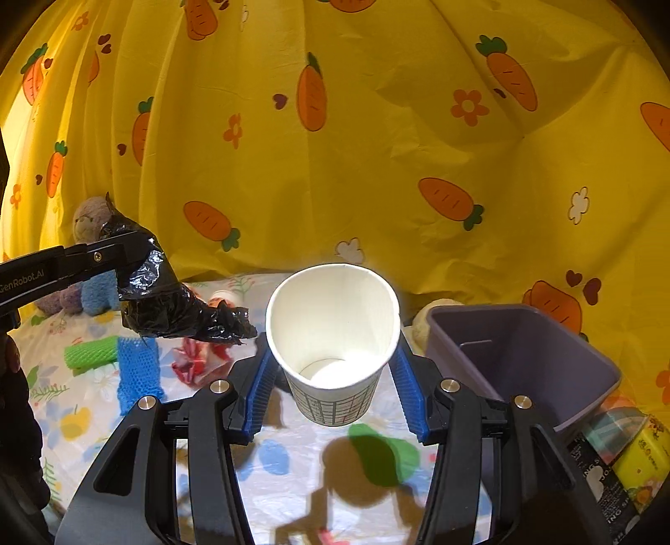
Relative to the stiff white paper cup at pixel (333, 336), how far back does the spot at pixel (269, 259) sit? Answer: 429 mm
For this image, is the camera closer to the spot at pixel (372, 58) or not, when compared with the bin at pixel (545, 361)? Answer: no
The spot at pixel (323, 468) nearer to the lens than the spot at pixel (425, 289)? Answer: yes
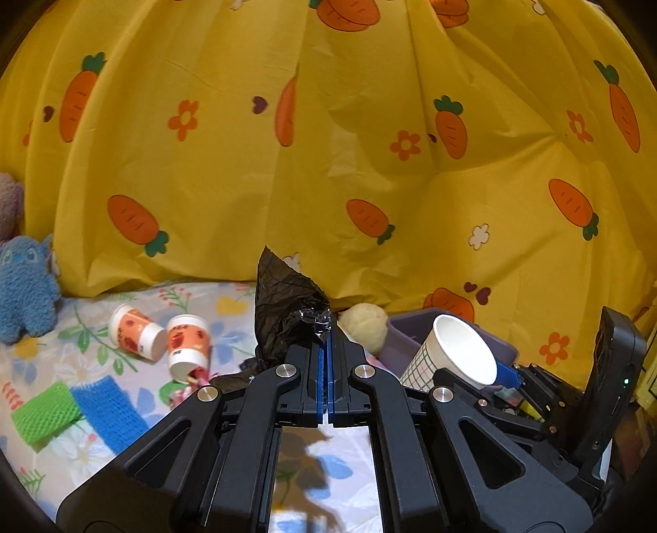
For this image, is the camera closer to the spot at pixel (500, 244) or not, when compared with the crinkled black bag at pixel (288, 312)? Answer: no
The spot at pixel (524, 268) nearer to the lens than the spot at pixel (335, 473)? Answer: no
